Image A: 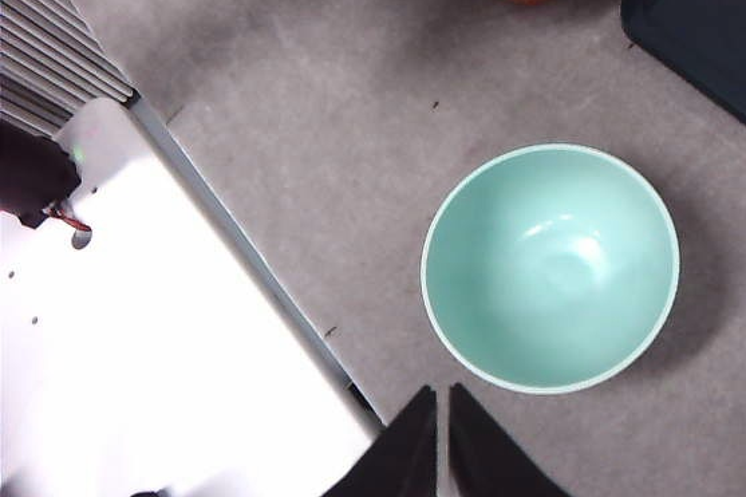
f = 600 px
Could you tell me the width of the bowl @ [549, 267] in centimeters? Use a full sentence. Edge to edge, the bowl @ [549, 267] spans 11.1 cm.
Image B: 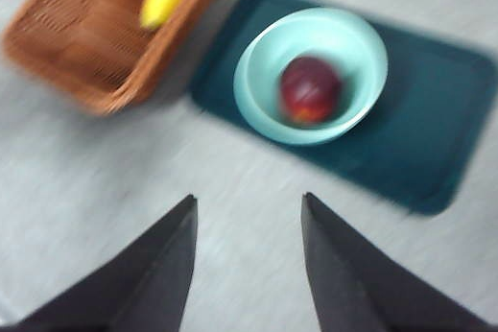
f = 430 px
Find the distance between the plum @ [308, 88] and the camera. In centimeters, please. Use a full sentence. The depth of the plum @ [308, 88] is 35.8 cm.
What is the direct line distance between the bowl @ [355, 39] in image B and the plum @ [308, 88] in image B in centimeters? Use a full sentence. The segment joining the bowl @ [355, 39] in image B and the plum @ [308, 88] in image B has a length of 6.7 cm.
